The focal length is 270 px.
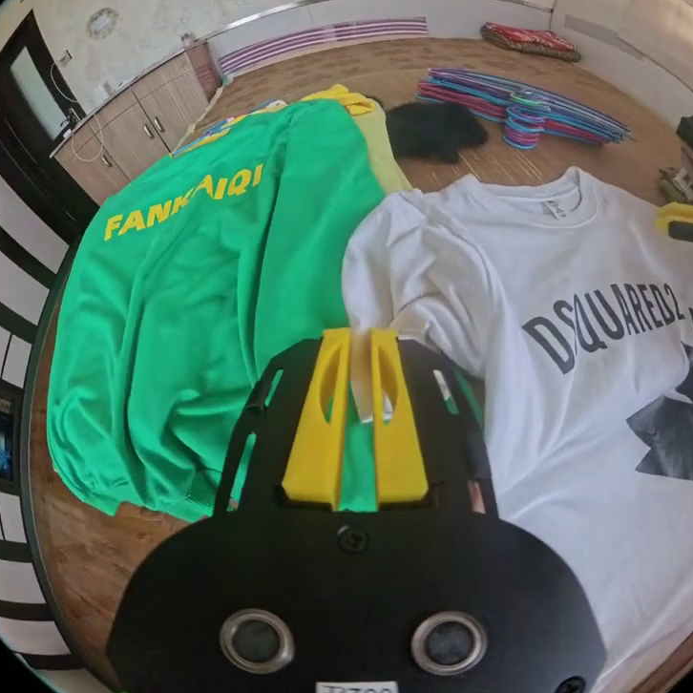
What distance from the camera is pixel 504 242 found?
30.8cm

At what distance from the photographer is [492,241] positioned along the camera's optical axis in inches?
12.28

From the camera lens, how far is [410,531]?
49 mm

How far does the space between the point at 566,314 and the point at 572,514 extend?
0.232 m

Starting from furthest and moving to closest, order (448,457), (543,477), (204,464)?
(204,464) > (543,477) > (448,457)

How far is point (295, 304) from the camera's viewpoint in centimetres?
25.0

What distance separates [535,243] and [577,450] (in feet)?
0.893

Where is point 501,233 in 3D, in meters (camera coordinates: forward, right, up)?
(0.315, 0.216, 0.156)

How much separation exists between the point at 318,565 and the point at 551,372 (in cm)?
29.0

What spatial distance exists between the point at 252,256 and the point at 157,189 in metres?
0.393

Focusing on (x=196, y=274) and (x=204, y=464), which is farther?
(x=196, y=274)

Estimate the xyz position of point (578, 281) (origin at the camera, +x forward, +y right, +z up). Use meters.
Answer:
(0.271, 0.313, 0.083)

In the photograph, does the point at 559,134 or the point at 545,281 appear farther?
the point at 559,134

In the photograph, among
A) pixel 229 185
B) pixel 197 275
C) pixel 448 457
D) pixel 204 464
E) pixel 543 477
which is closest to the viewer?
pixel 448 457

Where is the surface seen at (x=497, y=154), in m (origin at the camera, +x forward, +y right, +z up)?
(0.415, 0.313, 0.399)

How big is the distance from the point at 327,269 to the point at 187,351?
0.180 metres

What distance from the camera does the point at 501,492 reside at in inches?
7.74

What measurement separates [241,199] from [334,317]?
310 millimetres

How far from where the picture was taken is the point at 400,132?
0.397 metres

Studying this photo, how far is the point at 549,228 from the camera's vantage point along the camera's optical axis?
309 mm

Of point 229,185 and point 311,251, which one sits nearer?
point 311,251

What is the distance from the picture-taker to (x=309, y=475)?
66 millimetres

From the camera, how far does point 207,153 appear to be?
0.432 metres
